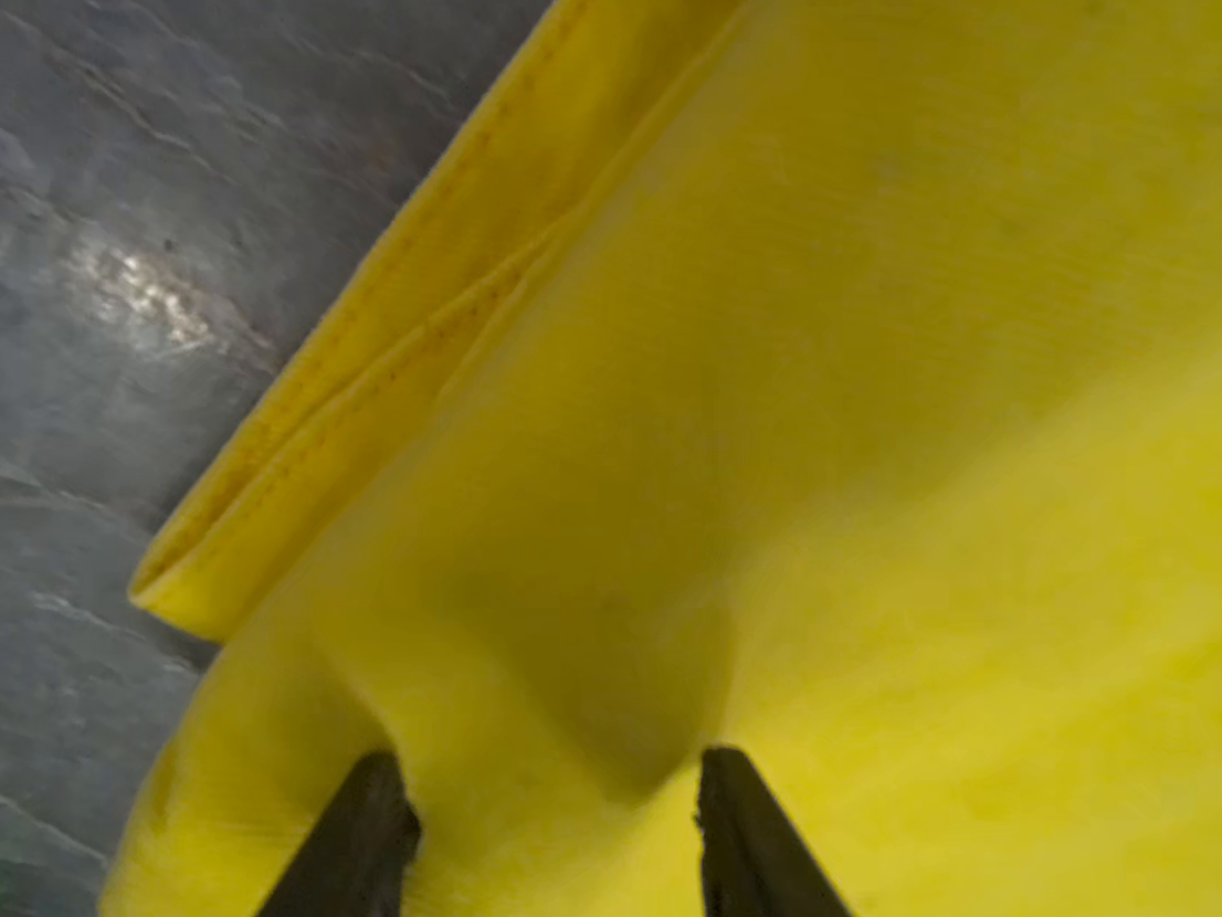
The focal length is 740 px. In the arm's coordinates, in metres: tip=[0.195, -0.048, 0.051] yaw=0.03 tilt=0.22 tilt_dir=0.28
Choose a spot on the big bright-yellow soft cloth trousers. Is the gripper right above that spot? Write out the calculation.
Big bright-yellow soft cloth trousers: pixel (1199, 655)
Spot straight below the gripper: (481, 587)
Error right in the image ≈ 0.094 m
Error up in the image ≈ 0.008 m (measured in the arm's xy plane; from this camera angle, the point appears below the landing spot)
Image right, in the arm's axes = (cos(yaw), sin(yaw)) = (cos(0.03), sin(0.03)) = (1.000, 0.030)
Image up, in the arm's axes = (-sin(yaw), cos(yaw)) = (-0.030, 1.000)
Move = error right * image right + error up * image up = 0.094 * (1.000, 0.030) + 0.008 * (-0.030, 1.000) = (0.094, 0.011) m
New position = tip + move = (0.195, -0.048) + (0.094, 0.011) = (0.289, -0.037) m
Length of the move = sqrt(0.094^2 + 0.011^2) = 0.095 m
Lined up (within 0.02 m)? 0.095 >= 0.02, so no
